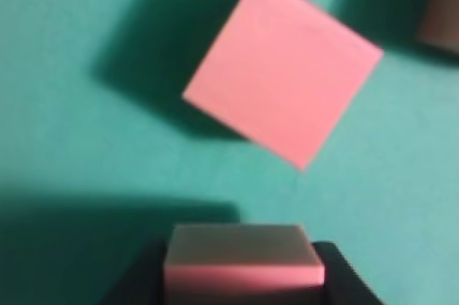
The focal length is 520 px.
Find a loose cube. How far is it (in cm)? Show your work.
Pixel: (284, 67)
Endpoints: (219, 32), (342, 114)
Span in the image = sqrt((342 - 219)**2 + (114 - 32)**2) = 148 px
Physical span ~ 3.1 cm
Depth = focal length * physical span / span in the image = 520 * 3.1 / 148 = 10.9 cm
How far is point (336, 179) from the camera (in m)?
0.144
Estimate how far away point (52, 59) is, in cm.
13.6
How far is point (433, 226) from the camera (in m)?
0.147
